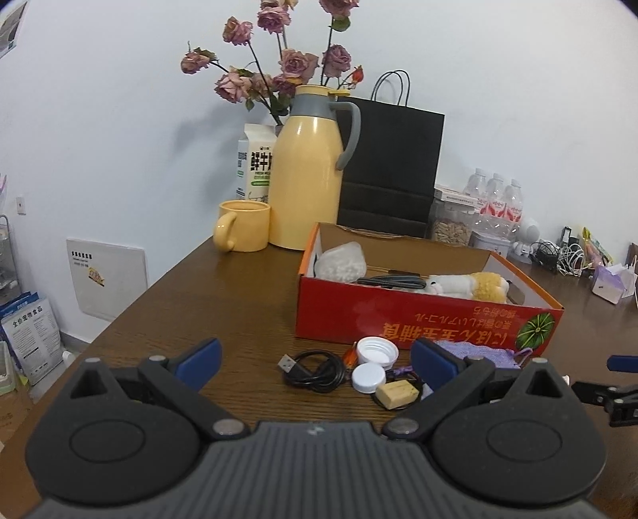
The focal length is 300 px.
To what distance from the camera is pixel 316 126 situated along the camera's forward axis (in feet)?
1.607

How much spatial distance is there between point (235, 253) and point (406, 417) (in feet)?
1.566

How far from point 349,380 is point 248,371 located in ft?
0.297

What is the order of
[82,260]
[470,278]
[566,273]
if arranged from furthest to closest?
[82,260] > [566,273] > [470,278]

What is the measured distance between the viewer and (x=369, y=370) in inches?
9.75

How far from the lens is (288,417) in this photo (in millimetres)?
207

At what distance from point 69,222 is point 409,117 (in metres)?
1.200

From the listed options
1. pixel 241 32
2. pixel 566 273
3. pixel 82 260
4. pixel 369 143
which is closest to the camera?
pixel 241 32

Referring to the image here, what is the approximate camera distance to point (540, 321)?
0.903 ft

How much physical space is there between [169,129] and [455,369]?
904 mm

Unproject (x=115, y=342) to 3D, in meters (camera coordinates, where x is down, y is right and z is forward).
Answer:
(0.078, -0.206, 0.247)

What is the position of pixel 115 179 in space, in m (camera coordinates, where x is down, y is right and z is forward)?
(-0.286, -0.656, 0.783)

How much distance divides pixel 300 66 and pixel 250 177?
250 millimetres

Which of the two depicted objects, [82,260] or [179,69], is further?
[82,260]

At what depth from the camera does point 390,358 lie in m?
0.263

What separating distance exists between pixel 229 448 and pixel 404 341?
0.890 ft

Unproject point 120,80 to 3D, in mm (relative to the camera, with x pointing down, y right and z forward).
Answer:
(-597, -630, 661)

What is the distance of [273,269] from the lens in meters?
0.463

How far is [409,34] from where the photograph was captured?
592mm

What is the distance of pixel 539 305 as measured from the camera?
31.9cm

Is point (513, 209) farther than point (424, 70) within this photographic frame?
Yes

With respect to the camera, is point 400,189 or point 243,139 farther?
point 400,189

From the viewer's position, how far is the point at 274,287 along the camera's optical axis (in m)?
0.408
